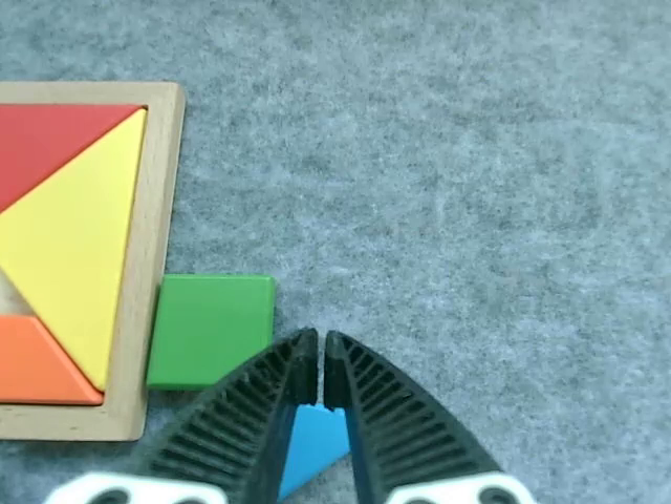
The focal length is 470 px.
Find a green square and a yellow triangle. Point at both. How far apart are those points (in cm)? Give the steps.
Green square: pixel (213, 322), depth ≈ 14.5 cm
Yellow triangle: pixel (64, 233), depth ≈ 15.2 cm
Gap across the image ≈ 5.7 cm
Depth gap = 15.2 - 14.5 = 0.7 cm
Distance = √(gap across the image² + depth gap²) = √(5.7² + 0.7²) = 5.7 cm
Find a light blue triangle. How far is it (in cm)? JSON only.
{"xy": [320, 441], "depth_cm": 13.6}
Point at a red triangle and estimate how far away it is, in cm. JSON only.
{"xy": [43, 137], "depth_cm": 16.3}
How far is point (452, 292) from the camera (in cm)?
15.7
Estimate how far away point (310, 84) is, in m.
0.181
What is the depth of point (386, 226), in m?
0.164
